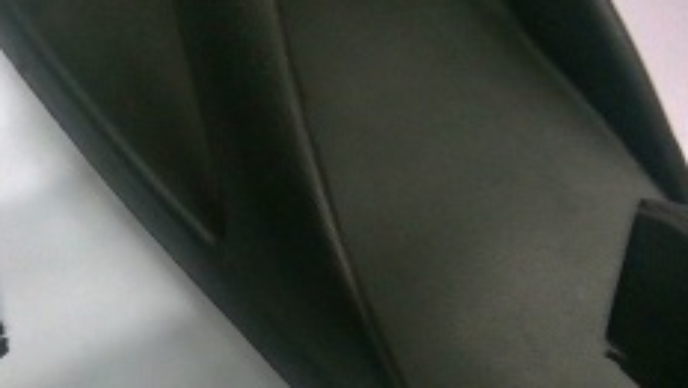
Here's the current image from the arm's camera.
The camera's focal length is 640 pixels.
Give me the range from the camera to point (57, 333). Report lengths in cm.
15 centimetres

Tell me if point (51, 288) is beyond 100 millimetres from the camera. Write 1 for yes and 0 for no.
1

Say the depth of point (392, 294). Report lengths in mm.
146 millimetres

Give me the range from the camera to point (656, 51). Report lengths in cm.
19 centimetres

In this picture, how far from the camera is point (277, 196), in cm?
13 centimetres

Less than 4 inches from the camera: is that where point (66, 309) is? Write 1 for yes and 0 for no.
0

